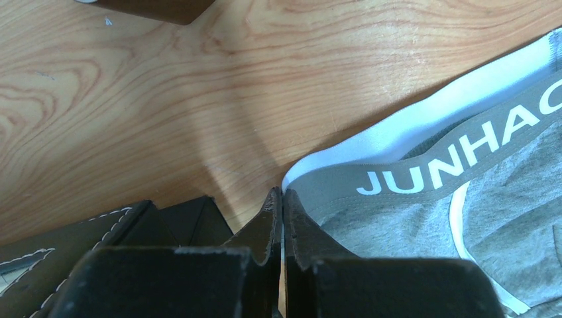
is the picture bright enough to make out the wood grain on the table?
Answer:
Yes, the lighting is good enough to see the grain clearly.
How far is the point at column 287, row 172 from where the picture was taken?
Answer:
Around 15.8 cm.
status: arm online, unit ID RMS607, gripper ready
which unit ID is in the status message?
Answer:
RMS607
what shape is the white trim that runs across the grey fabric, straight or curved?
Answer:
It's a curved, narrow strip.
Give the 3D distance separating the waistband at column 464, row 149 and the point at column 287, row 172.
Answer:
Around 9.2 cm.
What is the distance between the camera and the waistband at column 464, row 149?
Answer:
Around 14.5 cm.
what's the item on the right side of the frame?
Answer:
It looks like a pair of grey underwear with a lettered waistband.
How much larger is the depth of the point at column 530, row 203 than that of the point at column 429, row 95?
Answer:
Around 2.6 cm.
